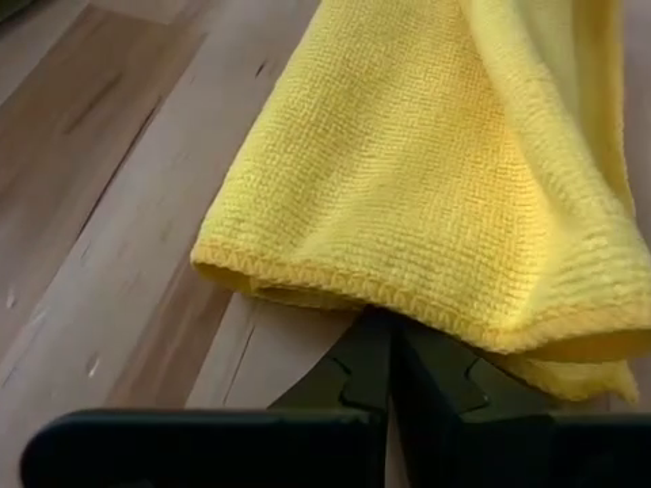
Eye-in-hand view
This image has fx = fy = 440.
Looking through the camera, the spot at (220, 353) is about 10.8 centimetres away.
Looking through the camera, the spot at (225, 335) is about 11.0 centimetres away.
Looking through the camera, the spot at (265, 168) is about 10.4 centimetres away.
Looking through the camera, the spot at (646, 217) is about 12.5 centimetres away.
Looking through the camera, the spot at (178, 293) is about 11.4 centimetres away.
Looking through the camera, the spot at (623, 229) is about 8.4 centimetres away.
